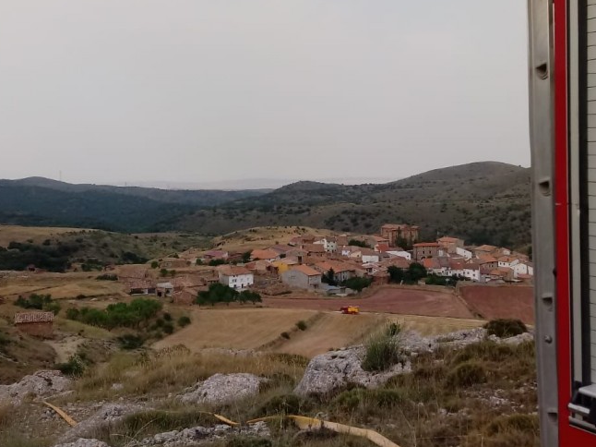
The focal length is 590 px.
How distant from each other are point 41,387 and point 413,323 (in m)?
16.4

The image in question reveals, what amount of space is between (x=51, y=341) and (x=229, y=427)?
25.3 m

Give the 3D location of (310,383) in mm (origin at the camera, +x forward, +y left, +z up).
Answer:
(9164, -165, -2403)

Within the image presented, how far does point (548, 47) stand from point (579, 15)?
0.64 ft

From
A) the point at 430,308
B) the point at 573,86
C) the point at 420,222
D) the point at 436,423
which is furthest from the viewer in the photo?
the point at 420,222

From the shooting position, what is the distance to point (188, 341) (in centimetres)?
3148

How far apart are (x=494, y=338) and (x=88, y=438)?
24.4ft

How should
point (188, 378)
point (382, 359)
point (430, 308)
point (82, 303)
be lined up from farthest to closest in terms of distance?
point (82, 303) > point (430, 308) > point (188, 378) > point (382, 359)

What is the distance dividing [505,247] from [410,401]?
183 ft

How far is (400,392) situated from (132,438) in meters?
3.51

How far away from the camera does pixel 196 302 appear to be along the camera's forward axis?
4211 cm

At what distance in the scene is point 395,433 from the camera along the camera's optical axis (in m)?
6.64

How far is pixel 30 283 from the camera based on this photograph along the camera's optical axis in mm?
50794

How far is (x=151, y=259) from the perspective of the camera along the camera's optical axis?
246 ft

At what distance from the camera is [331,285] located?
165ft

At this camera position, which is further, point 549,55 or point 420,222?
point 420,222

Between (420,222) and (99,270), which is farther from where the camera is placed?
(420,222)

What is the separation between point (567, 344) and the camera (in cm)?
278

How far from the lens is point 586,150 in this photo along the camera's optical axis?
103 inches

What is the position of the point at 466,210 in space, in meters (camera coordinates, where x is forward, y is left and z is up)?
(78.47, -21.83, 1.93)

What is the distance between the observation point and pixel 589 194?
8.70 feet

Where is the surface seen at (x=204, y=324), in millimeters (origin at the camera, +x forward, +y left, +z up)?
(35186, 5631, -5939)

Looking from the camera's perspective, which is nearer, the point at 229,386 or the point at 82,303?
the point at 229,386
